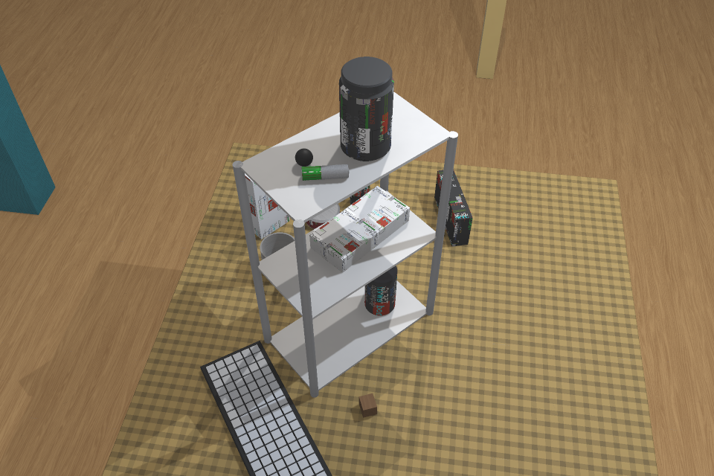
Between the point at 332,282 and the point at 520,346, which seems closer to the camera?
the point at 332,282

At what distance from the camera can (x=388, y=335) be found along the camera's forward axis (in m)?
1.466

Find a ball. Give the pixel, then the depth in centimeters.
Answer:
(303, 157), 106.7 centimeters

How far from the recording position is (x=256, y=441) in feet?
4.261

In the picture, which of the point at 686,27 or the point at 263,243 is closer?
the point at 263,243

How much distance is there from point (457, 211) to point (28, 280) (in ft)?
5.497

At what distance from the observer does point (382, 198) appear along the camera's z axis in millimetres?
1333

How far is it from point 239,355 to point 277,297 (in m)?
0.171

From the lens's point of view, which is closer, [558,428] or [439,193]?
[558,428]

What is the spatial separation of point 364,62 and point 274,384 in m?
0.671

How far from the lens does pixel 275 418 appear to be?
1.330 metres

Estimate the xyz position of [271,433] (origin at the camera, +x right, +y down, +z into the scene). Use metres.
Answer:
(-0.159, 0.364, 1.309)

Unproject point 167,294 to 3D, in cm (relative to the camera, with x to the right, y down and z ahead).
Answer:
(-66.1, 19.6, 245.3)

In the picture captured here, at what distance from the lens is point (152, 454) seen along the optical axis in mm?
1299

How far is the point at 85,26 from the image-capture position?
3567 mm

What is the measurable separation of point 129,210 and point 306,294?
5.886 ft

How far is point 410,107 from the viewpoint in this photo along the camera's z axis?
118.3 cm

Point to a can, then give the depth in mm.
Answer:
[381, 293], 1434 mm

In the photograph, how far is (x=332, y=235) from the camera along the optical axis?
4.173ft
